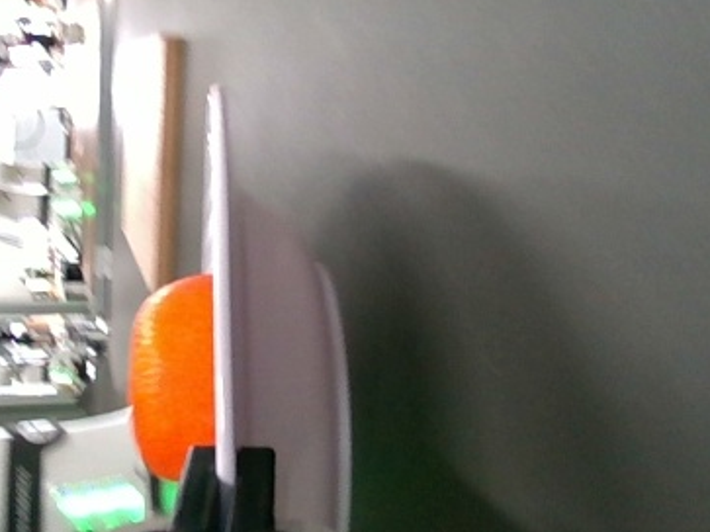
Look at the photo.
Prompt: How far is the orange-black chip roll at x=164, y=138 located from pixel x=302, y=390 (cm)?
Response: not in view

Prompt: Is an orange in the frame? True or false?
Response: true

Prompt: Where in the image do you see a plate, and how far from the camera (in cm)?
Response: x=280, y=331, 17.9 centimetres

